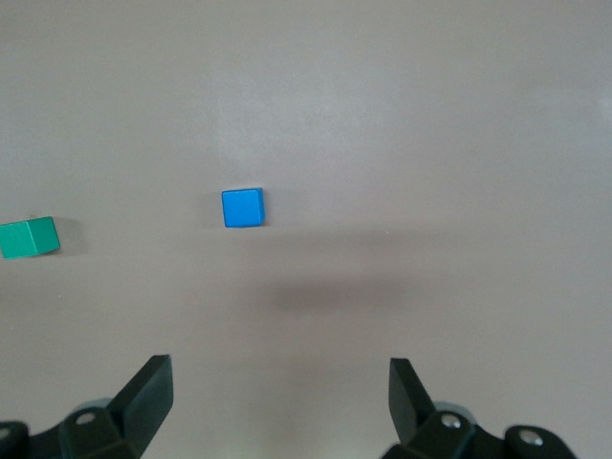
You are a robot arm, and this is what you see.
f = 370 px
Relative to the gripper, the blue block located at (x=243, y=205) is on the left.
The approach depth from the fingertips to the blue block located at (x=243, y=205) is about 344 millimeters.
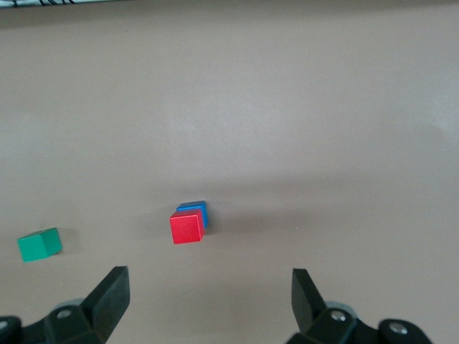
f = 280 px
Relative to the gripper, the blue block located at (x=199, y=204) is on the left.
The approach depth from the fingertips to the blue block located at (x=199, y=204) is about 374 millimeters.
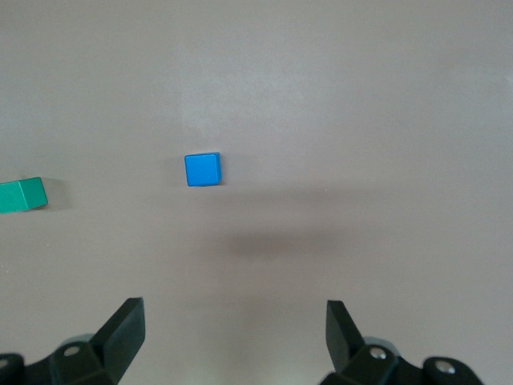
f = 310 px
Relative to the gripper, the blue block located at (x=202, y=166) is on the left.
The approach depth from the fingertips to the blue block located at (x=202, y=166) is about 336 millimeters.
